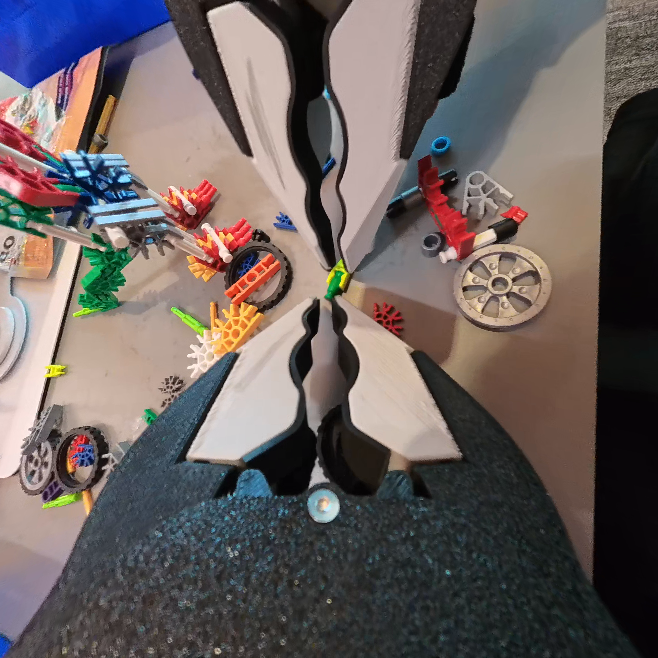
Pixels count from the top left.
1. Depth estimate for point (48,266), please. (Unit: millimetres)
251
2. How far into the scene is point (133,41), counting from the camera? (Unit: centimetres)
29
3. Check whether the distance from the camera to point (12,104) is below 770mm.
yep
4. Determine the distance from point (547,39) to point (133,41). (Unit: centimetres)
39
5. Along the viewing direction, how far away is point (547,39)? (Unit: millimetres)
142
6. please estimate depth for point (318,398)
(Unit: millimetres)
150
